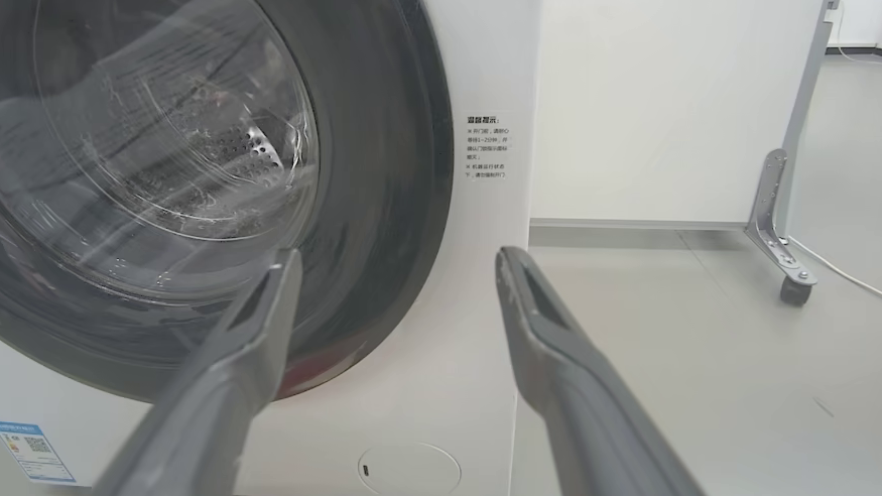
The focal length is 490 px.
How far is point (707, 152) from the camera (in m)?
0.964
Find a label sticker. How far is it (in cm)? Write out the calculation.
Location: (488, 137)
Endpoints: (483, 179), (490, 114)
Size in pixels = √((490 - 483)² + (179 - 114)²) = 65 px
Real size ≈ 4.9 cm
Depth = focal length × real size / size in pixels = 490 × 4.9 / 65 = 36.9 cm
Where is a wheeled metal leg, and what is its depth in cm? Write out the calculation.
Location: (797, 285)
Endpoints: (761, 170), (792, 303)
Size in pixels = √((792 - 761)² + (303 - 170)²) = 137 px
Real size ≈ 27.0 cm
Depth = focal length × real size / size in pixels = 490 × 27.0 / 137 = 96.6 cm
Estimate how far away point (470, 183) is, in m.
0.384
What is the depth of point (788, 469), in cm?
61.4
